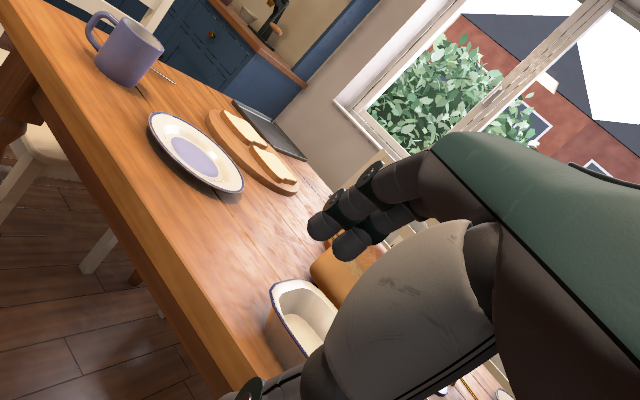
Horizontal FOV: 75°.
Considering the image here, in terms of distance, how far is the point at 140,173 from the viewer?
1.786ft

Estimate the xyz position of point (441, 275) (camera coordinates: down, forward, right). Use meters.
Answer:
(0.015, 0.081, 0.023)

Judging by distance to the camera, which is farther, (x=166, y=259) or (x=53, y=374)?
(x=53, y=374)

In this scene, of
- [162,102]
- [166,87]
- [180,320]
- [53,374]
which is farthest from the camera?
[53,374]

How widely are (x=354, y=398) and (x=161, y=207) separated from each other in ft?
1.568

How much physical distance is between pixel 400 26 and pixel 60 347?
6.035 ft

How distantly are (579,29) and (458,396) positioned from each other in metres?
1.766

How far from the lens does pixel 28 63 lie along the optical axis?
60.7 cm

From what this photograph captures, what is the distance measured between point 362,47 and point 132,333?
1590mm

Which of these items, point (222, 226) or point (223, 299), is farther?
point (222, 226)

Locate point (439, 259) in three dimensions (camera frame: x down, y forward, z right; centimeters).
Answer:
(1.2, 8.2, 2.3)

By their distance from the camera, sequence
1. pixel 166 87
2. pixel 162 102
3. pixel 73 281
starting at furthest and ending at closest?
pixel 73 281 > pixel 166 87 > pixel 162 102

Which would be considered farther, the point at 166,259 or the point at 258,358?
the point at 166,259

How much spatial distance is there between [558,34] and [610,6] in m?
0.217

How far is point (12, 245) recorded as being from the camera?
126.2 centimetres

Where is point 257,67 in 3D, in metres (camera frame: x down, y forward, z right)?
(-0.571, 1.811, -0.269)

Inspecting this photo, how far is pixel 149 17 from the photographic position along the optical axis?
1.340 metres

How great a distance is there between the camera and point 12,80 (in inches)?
27.18

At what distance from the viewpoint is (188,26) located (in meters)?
1.890

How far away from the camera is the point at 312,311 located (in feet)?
1.887

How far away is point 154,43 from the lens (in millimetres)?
736

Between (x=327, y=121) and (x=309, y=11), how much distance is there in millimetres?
588

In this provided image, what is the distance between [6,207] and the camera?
97.9cm
